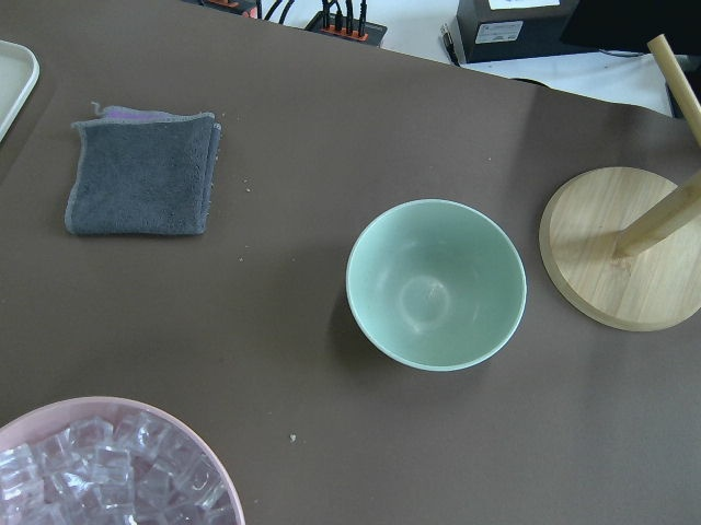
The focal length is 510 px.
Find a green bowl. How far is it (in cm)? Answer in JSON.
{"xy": [436, 283], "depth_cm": 42.7}
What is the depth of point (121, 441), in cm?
33.4
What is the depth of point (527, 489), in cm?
38.4
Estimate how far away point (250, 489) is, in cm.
38.7
